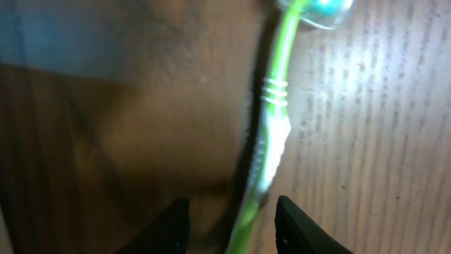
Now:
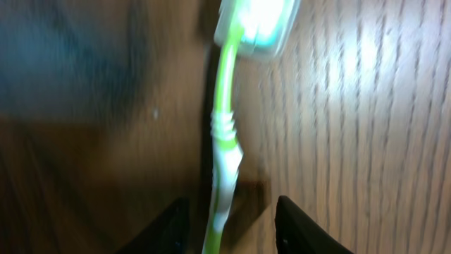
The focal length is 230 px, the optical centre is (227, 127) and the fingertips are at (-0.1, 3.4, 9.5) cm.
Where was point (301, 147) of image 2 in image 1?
[342, 124]
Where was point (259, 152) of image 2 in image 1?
[301, 126]
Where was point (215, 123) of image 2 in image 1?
[269, 87]
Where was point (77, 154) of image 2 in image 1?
[115, 114]
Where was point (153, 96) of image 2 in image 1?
[204, 58]
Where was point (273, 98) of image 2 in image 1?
[321, 72]
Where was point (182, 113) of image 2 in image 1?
[230, 79]
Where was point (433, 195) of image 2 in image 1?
out of view
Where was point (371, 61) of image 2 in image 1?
[418, 42]
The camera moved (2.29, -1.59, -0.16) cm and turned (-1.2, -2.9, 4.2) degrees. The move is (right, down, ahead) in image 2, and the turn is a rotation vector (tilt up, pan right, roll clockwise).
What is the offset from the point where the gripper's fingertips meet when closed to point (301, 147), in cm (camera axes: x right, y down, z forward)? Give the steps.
Same point in image 1: (342, 124)
Lens distortion: small
Without the rotation = (342, 124) rotated by (1.2, 2.9, -4.2) degrees = (356, 110)
Disparity in x = 356 − 301 = 55 px
Pixels from centre = 356 − 227 = 129 px
Depth = (focal length × move right − pixels from centre × move ahead) ÷ disparity = (230 × 2.29 − 129 × (-0.16)) ÷ 55 = (526.7 − (-20.64)) ÷ 55 = 547.34 ÷ 55 = 10.0 cm
Right of the camera = (x − centre x) × depth ÷ focal length = (301 − 227) × 10.0 ÷ 230 = 3.2 cm
Down from the camera = (y − centre y) × depth ÷ focal length = (147 − 127) × 10.0 ÷ 230 = 0.9 cm
From the fingertips = (right, down, depth) − fingertips = (3.2, 0.9, 10.0) − (-0.1, 3.4, 9.5) = (3.3, -2.5, 0.5) cm
Between the fingers? no
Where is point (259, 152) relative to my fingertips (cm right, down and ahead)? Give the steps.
Same point in image 1: (301, 126)
Lens distortion: small
Without the rotation = (301, 126) rotated by (1.2, 2.9, -4.2) degrees = (314, 115)
Disparity in x = 314 − 259 = 55 px
Pixels from centre = 314 − 227 = 87 px
Depth = (focal length × move right − pixels from centre × move ahead) ÷ disparity = (230 × 2.29 − 87 × (-0.16)) ÷ 55 = (526.7 − (-13.92)) ÷ 55 = 540.62 ÷ 55 = 9.8 cm
Right of the camera = (x − centre x) × depth ÷ focal length = (259 − 227) × 9.8 ÷ 230 = 1.4 cm
Down from the camera = (y − centre y) × depth ÷ focal length = (152 − 127) × 9.8 ÷ 230 = 1.1 cm
From the fingertips = (right, down, depth) − fingertips = (1.4, 1.1, 9.8) − (-0.1, 3.4, 9.5) = (1.5, -2.3, 0.3) cm
Between the fingers? no
